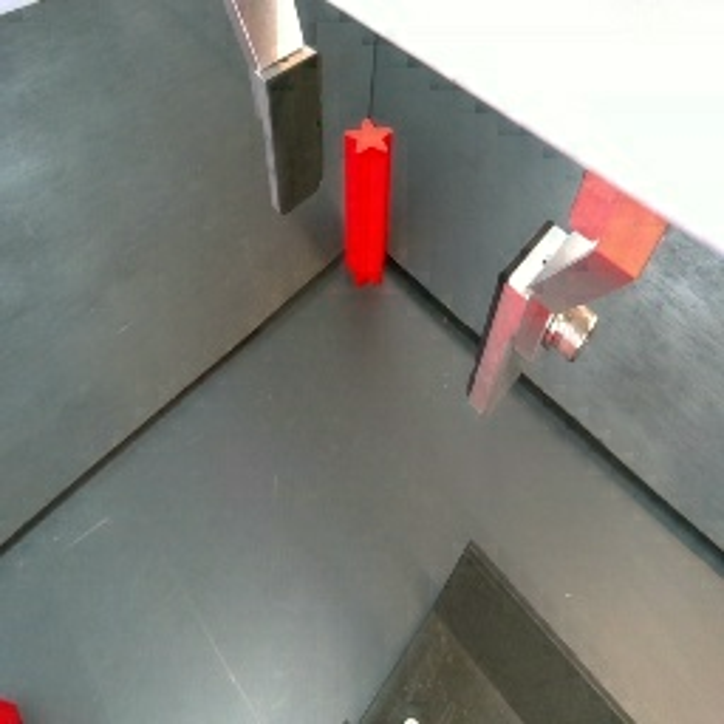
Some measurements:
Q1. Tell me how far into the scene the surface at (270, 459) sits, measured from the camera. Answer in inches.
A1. 12.4 in

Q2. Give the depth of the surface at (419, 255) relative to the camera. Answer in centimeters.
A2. 38.0 cm

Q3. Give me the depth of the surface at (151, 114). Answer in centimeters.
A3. 31.3 cm

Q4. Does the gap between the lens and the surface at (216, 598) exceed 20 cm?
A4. yep

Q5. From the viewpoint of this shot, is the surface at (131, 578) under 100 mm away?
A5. nope

